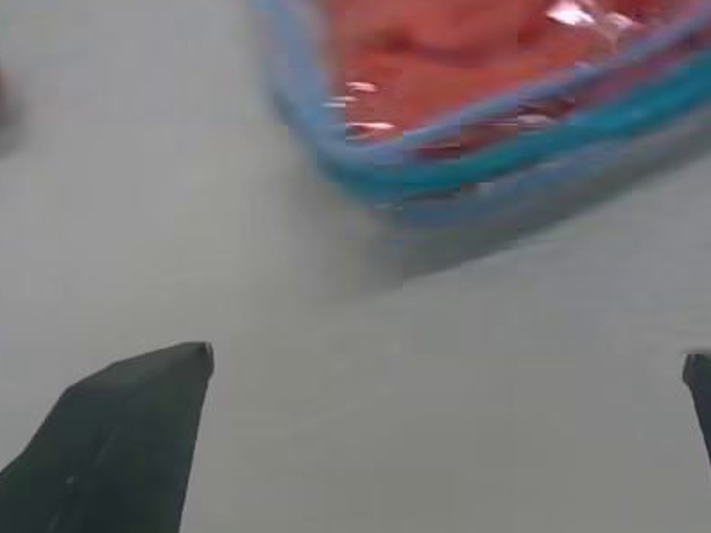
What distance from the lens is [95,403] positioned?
73 millimetres

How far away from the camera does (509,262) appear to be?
22.1 cm

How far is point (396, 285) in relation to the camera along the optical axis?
23.3cm

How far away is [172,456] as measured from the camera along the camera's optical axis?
0.278 feet

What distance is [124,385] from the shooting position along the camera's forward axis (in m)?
0.08

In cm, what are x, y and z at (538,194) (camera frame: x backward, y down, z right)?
(-22.9, -2.3, 5.9)

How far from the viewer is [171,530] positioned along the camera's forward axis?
8.3cm

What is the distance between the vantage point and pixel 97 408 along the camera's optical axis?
2.84 inches

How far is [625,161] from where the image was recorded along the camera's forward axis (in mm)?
222

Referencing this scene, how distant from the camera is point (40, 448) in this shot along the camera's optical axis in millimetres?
67
